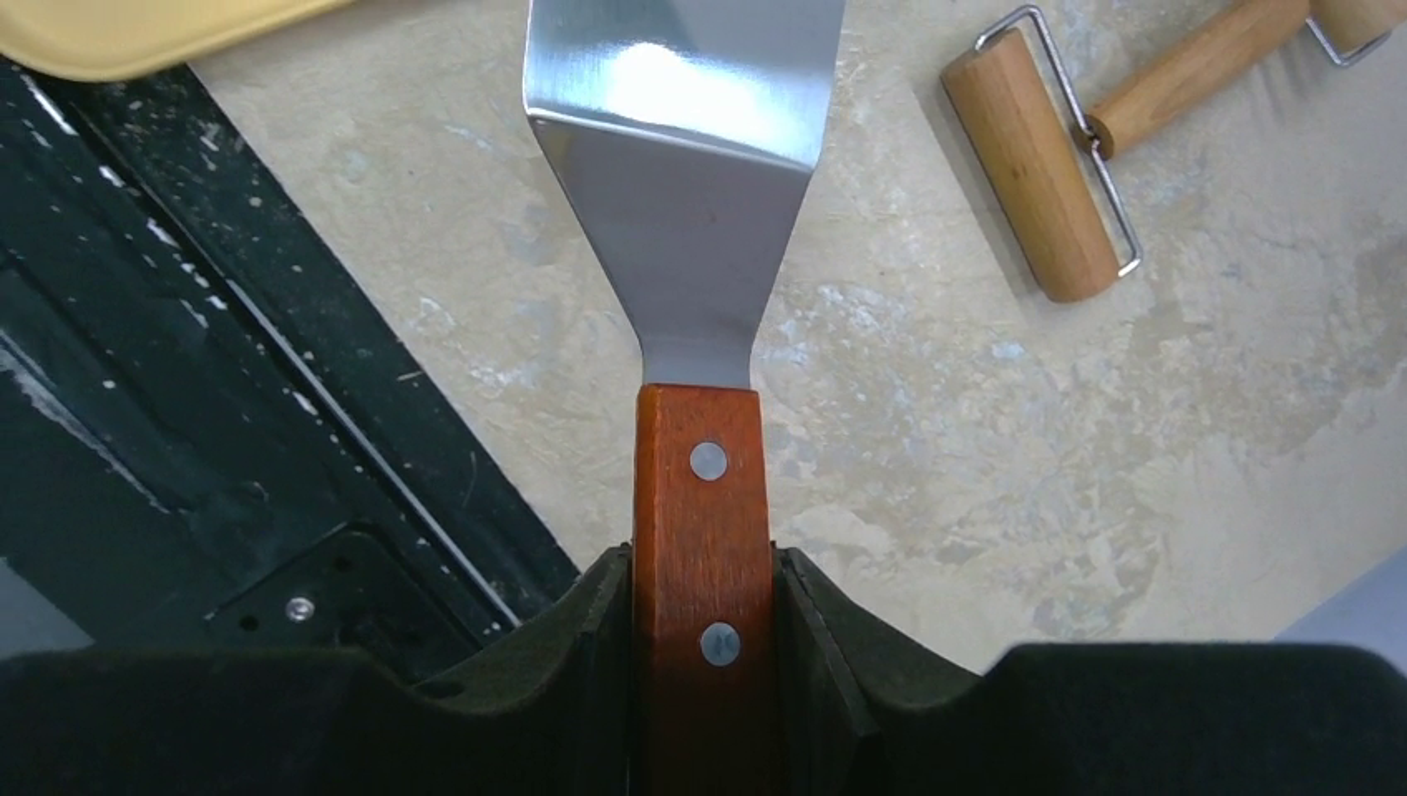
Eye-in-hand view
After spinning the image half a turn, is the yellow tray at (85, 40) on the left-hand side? No
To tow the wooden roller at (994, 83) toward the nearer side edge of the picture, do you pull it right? Yes
